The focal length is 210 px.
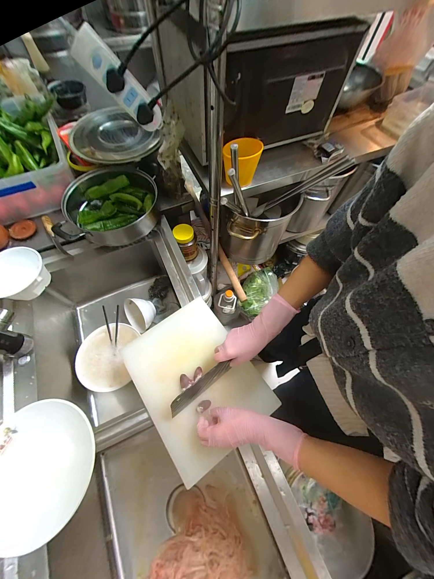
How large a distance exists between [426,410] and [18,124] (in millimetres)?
1303

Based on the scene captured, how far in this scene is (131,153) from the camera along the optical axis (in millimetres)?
812

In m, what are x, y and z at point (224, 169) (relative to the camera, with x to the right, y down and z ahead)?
(0.021, -0.359, 0.627)

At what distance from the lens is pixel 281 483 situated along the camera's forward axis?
18.11 inches

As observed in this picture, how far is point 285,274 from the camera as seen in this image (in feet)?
4.707

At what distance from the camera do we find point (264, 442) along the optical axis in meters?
0.372

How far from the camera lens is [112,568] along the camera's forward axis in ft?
1.847

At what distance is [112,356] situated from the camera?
0.746m

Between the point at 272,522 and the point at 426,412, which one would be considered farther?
the point at 272,522

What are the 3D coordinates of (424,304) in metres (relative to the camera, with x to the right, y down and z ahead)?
(0.195, 0.014, 0.197)

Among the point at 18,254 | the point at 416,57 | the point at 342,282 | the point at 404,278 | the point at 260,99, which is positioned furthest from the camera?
the point at 416,57

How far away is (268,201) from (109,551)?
1239 millimetres

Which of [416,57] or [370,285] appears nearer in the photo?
[370,285]

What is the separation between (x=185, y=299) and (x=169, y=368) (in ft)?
0.667

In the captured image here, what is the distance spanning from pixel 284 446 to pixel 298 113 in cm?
86.8

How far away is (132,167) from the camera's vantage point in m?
0.764

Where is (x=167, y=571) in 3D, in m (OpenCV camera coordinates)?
(-0.132, 0.743, 0.552)

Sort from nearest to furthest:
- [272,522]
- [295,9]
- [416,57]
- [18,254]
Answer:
[295,9] < [272,522] < [18,254] < [416,57]

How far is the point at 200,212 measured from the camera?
1080 mm

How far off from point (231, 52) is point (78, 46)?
12.79 inches

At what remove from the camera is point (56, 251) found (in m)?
0.707

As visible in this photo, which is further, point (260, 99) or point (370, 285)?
point (260, 99)
